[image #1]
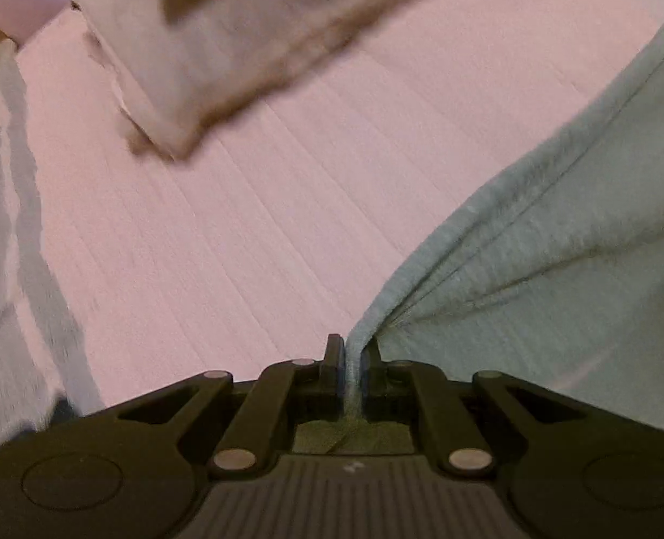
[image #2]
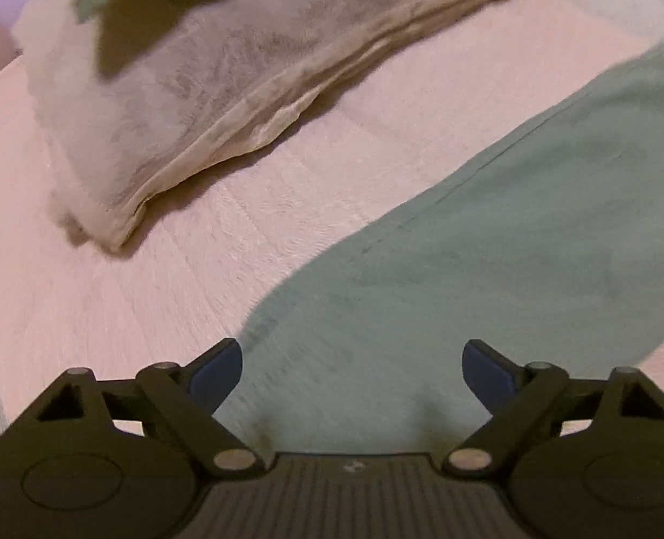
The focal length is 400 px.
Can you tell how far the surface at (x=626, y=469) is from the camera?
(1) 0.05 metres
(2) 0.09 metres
(1)
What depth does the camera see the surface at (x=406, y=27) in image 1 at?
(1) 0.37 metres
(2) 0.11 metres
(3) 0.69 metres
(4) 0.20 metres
(1)
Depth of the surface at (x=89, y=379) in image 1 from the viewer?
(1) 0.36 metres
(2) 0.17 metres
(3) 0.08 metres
(1)
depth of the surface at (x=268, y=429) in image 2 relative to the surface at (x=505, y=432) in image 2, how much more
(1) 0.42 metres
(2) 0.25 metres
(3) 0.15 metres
(3)
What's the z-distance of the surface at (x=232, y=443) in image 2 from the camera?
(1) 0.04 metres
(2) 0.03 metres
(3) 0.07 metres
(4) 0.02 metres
(3)
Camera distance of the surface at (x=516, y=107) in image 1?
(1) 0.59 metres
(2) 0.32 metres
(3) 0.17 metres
(2)
